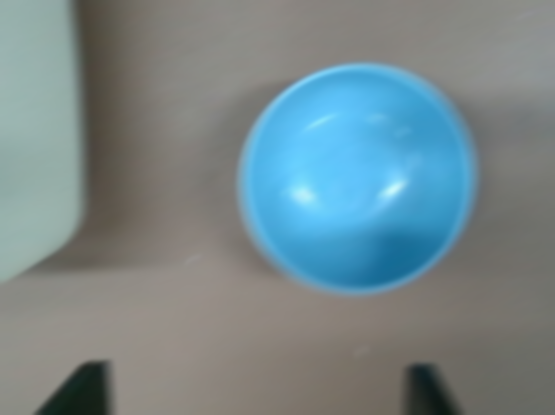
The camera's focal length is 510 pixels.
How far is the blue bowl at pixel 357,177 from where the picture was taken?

32.7 centimeters

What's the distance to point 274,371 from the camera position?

36.8 centimeters

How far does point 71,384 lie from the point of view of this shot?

13.7 centimeters

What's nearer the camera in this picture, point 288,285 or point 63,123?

Point 63,123

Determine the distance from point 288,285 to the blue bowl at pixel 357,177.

9.1 centimeters

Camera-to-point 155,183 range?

34.3 centimeters

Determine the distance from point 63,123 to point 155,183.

7.5 centimeters

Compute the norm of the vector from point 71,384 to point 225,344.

23.4 centimeters

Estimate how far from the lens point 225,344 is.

36.4 centimeters

